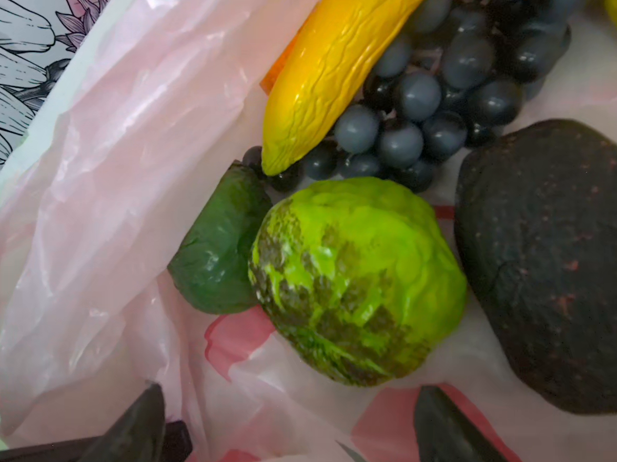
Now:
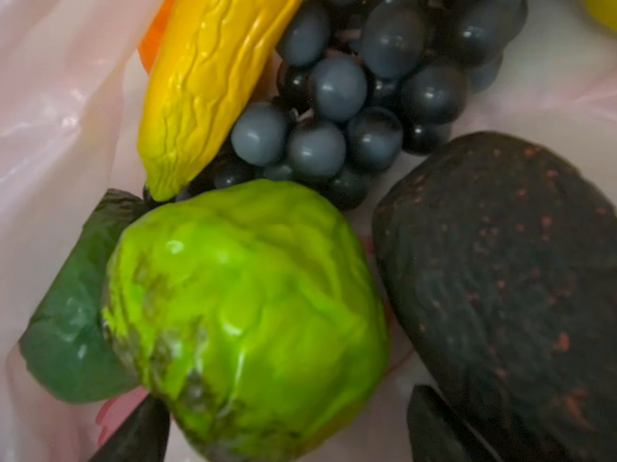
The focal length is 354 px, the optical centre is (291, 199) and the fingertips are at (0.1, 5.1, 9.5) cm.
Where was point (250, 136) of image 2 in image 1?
[350, 131]
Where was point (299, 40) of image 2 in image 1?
[389, 58]
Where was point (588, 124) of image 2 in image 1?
out of view
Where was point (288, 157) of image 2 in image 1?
[378, 148]
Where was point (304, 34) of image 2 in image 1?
[393, 54]
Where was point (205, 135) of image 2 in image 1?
[319, 126]
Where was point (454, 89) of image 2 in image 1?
[512, 99]
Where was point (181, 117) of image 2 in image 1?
[305, 112]
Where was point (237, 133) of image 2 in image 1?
[340, 128]
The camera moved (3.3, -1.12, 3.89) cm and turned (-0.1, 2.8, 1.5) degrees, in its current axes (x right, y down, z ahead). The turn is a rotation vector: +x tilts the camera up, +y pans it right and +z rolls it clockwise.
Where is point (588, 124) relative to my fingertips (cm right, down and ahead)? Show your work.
Match in image 1: out of view, so can't triangulate
Depth ≈ 11.2 cm
Right of the camera ≈ 9.5 cm
Down from the camera ≈ -2.2 cm
From the fingertips = (right, down, depth) − fingertips = (9.5, -2.2, 11.2) − (0.1, 5.1, 9.5) = (9.4, -7.3, 1.7) cm
Between the fingers? no
